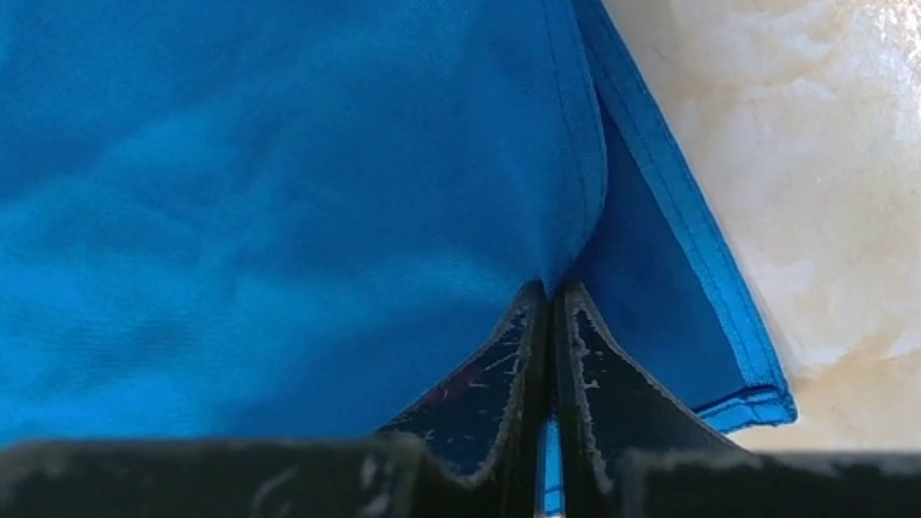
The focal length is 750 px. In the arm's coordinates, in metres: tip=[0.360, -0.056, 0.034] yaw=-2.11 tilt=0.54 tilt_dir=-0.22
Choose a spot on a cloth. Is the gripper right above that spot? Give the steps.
Cloth: at (249, 115)
Spot straight below the gripper: (563, 272)
Error right in the picture ≈ -0.070 m
Error up in the picture ≈ 0.029 m
Picture right, in the arm's axes = (cos(yaw), sin(yaw)) = (cos(-2.11), sin(-2.11)) = (-0.513, -0.858)
Picture up, in the arm's axes = (-sin(yaw), cos(yaw)) = (0.858, -0.513)
Move = error right * picture right + error up * picture up = -0.070 * (-0.513, -0.858) + 0.029 * (0.858, -0.513) = (0.061, 0.045) m
New position = tip + move = (0.360, -0.056) + (0.061, 0.045) = (0.421, -0.011) m
Distance to move = sqrt(0.061^2 + 0.045^2) = 0.076 m
Lined up (within 0.02 m)? 0.076 >= 0.02, so no
